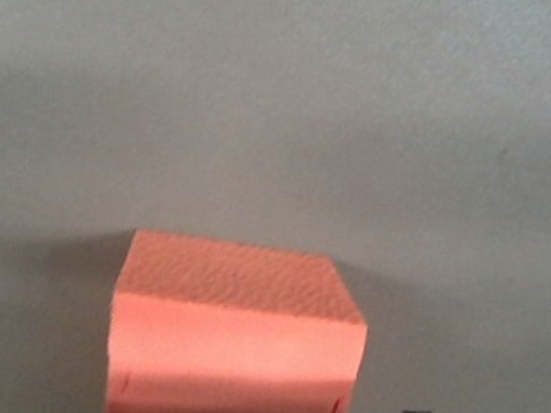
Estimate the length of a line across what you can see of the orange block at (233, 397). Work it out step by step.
Real size: about 5.3 cm
Endpoints: (108, 381), (344, 412)
Size in the image = sqrt((344 - 108)^2 + (412 - 381)^2) = 238 px
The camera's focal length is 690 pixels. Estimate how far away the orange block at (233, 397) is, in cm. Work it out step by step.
Distance = focal length * real size / size in the image = 690 * 5.3 / 238 = 15.4 cm
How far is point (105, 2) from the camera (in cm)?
19.2
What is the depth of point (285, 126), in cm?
19.9
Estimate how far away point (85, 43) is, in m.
0.19
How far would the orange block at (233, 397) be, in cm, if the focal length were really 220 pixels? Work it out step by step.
Distance = focal length * real size / size in the image = 220 * 5.3 / 238 = 4.9 cm
